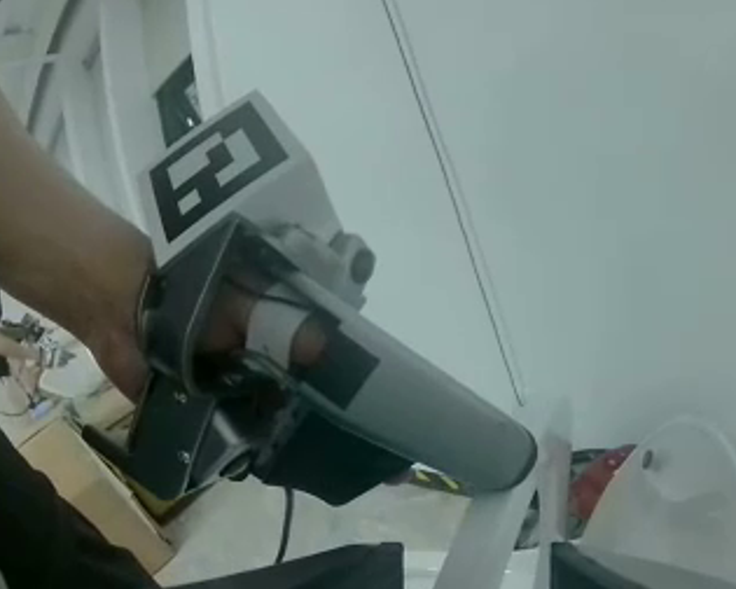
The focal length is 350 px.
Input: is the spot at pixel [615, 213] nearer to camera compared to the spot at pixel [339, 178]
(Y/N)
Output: Y
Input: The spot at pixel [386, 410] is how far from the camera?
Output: 11.4 cm
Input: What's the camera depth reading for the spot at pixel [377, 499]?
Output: 113.7 cm
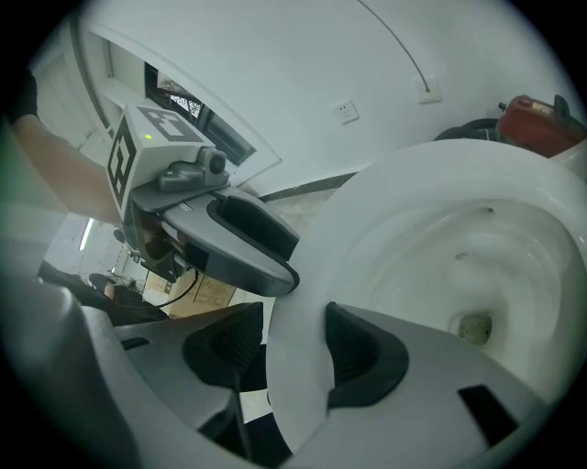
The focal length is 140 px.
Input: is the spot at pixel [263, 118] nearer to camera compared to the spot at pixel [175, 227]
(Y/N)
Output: N
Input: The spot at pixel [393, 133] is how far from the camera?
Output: 42.2 cm
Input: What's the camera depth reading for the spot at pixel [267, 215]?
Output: 13.3 cm
